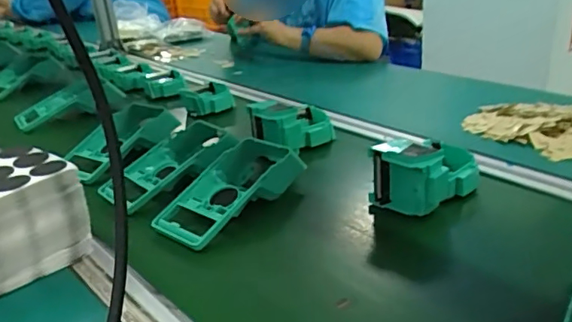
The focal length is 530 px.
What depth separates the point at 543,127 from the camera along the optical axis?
71.2 centimetres

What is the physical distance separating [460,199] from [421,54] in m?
1.159

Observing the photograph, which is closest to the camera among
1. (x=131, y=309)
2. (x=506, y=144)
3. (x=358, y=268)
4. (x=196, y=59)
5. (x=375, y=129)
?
(x=131, y=309)

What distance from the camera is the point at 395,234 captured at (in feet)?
1.831

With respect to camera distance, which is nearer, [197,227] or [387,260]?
[387,260]

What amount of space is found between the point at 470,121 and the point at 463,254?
30.9 centimetres

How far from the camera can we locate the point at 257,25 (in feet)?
3.765

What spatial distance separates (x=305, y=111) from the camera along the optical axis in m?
0.800

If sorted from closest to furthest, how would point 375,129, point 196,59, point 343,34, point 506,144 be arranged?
1. point 506,144
2. point 375,129
3. point 343,34
4. point 196,59

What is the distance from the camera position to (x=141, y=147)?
789 millimetres

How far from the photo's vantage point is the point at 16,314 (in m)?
0.493

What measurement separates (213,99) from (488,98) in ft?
1.566

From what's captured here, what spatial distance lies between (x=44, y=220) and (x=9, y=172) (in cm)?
6.9

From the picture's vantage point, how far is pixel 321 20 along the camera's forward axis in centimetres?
120.4

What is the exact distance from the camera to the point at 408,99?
977 mm

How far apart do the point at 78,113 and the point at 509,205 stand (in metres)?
0.759

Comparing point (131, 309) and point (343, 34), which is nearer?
point (131, 309)

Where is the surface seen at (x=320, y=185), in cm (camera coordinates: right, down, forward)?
(4.4, 3.1, 67.2)

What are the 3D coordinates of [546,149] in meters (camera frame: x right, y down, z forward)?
(0.335, -0.015, 0.681)

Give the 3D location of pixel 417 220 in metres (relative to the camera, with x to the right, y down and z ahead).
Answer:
(0.142, 0.064, 0.573)

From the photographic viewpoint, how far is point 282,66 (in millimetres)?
1198

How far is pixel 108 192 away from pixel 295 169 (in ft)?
0.806

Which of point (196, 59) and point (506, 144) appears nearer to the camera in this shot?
point (506, 144)
